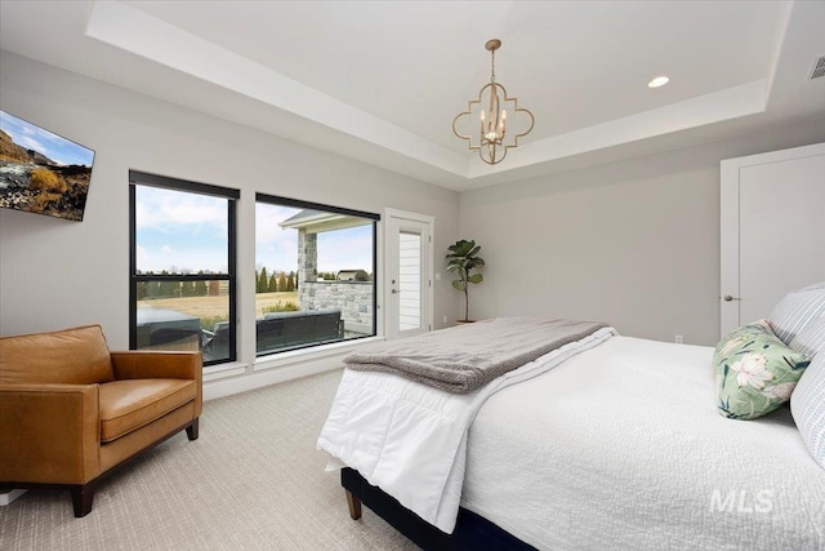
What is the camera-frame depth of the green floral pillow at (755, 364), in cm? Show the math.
Opposite edges: (761, 320), (761, 417)
Actual size across the view ≈ 29.1 cm
Apparent size = 417 - 320 = 97 px
Focal length ≈ 340 px
Depth = focal length × actual size / apparent size = 340 × 29.1 / 97 = 102.0 cm
